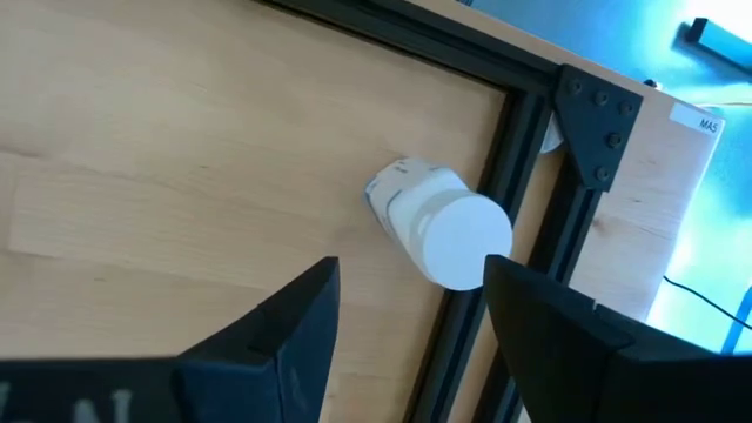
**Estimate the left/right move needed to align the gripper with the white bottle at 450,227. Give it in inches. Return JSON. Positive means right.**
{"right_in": 0.7}

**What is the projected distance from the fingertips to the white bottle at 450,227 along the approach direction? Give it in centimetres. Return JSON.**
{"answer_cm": 4.3}

